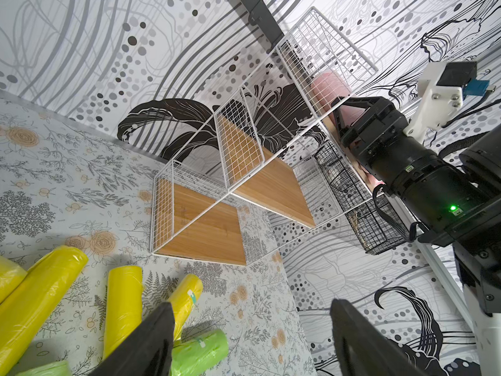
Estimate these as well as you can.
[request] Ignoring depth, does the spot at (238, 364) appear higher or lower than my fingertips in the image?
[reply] lower
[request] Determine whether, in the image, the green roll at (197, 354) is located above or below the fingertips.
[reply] below
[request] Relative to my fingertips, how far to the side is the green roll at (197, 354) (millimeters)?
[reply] left 93
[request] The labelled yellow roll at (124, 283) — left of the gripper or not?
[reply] yep
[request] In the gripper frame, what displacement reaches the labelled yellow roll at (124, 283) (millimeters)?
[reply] left 205; down 196; forward 181
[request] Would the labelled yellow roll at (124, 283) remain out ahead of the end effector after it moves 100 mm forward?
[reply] yep
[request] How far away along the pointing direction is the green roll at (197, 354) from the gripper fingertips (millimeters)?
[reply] 148
